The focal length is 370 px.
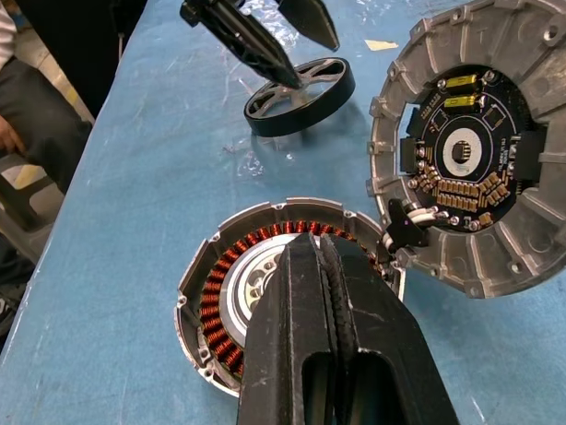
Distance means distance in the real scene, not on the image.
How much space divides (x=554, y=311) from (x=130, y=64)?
0.451 meters

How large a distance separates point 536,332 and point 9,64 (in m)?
1.119

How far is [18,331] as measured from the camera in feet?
0.660

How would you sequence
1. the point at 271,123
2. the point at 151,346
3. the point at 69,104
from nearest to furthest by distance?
the point at 151,346
the point at 271,123
the point at 69,104

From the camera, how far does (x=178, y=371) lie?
0.170 m

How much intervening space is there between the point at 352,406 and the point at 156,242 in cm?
18.8

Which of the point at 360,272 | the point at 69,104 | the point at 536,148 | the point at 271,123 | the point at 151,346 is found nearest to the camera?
the point at 360,272

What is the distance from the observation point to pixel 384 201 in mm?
152

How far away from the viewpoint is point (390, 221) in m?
0.146

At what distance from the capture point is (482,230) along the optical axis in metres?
0.109

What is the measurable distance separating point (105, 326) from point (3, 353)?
59mm

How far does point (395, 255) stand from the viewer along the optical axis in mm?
144

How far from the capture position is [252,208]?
176 millimetres

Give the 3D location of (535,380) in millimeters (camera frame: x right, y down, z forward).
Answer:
(98, 65, 142)

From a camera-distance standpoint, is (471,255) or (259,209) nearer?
(471,255)

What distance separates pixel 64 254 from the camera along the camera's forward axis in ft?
0.767

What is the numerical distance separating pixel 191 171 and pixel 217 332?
151mm

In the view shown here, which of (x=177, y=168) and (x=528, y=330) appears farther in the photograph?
(x=177, y=168)

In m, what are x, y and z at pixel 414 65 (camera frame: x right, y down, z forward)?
(0.047, -0.052, 0.129)

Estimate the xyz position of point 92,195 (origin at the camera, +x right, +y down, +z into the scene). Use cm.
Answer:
(-14.3, -1.2, 26.8)

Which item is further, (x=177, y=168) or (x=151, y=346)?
(x=177, y=168)

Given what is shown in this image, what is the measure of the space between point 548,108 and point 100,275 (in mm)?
226

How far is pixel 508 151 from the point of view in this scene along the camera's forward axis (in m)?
0.104
